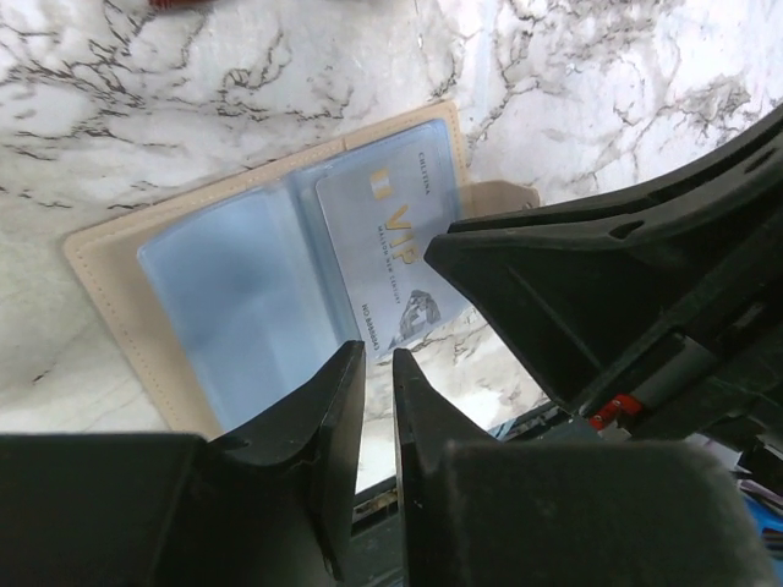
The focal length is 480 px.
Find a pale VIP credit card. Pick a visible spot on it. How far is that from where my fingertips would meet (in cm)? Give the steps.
Where the fingertips would meet: at (374, 359), depth ≈ 14.9 cm
Pale VIP credit card: at (392, 232), depth ≈ 21.2 cm
Ahead = object depth − fingertip depth = 21.2 − 14.9 = 6.3 cm
Right of the fingertips ≈ 0.5 cm
Down from the fingertips ≈ -4.8 cm
Total distance = √(ahead² + right² + down²) = √(6.3² + 0.5² + (-4.8)²) = 7.9 cm
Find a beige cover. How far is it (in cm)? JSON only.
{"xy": [108, 263], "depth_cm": 15.3}
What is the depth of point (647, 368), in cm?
13.8
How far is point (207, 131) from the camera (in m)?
0.16
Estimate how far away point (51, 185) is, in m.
0.14
